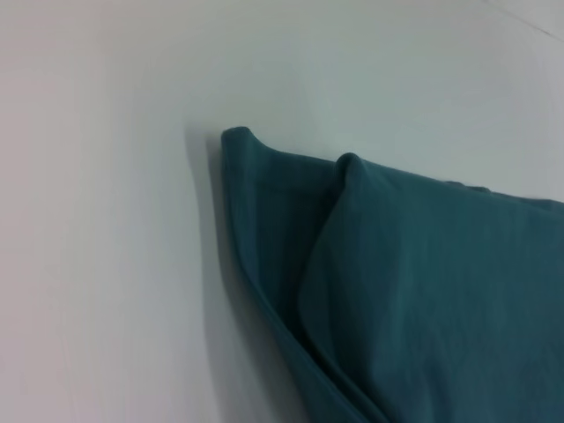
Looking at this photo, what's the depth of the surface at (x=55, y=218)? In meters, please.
Maybe 0.185 meters.

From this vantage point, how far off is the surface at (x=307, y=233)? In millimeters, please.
It's about 247 millimeters away.

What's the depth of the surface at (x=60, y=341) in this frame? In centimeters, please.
Roughly 17.0 centimeters from the viewpoint.

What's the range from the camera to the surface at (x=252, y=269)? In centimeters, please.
Its depth is about 22.1 centimeters.

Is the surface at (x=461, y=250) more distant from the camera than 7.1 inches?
Yes.

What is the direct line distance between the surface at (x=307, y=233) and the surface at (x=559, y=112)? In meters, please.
Somewhere around 0.343 meters.

